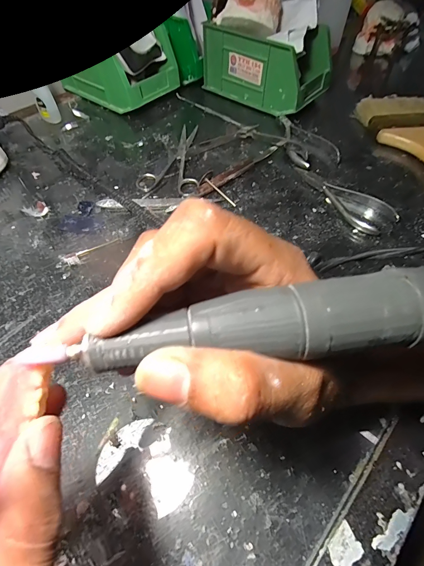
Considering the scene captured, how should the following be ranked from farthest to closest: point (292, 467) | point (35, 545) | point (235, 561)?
1. point (292, 467)
2. point (235, 561)
3. point (35, 545)

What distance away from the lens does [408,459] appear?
200 millimetres

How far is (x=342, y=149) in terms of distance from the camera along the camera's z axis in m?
0.406

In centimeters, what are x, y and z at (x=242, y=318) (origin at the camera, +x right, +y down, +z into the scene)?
(1.0, 1.2, 10.2)

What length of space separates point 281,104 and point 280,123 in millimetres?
30

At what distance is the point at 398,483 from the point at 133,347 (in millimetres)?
197

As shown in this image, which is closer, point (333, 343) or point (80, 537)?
point (333, 343)

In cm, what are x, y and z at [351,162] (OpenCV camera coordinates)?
(17.3, -15.0, 38.6)

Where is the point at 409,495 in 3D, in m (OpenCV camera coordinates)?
(0.120, 0.128, 0.188)

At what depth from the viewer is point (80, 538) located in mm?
174

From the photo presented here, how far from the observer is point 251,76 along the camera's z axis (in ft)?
1.449

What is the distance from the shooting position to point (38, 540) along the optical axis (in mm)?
86

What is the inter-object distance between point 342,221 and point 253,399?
0.285 m

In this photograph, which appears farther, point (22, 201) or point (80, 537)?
point (22, 201)

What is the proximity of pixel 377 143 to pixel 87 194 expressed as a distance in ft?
1.237

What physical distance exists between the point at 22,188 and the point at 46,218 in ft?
0.216

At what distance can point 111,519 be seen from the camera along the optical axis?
17.9cm

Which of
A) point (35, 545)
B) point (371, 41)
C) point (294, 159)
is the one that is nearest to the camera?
point (35, 545)

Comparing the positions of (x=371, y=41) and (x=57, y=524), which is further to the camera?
(x=371, y=41)

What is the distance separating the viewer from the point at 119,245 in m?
0.306

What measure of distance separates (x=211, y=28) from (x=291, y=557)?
571mm

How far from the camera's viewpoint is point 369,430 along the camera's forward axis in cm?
21.0

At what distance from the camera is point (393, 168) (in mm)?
382
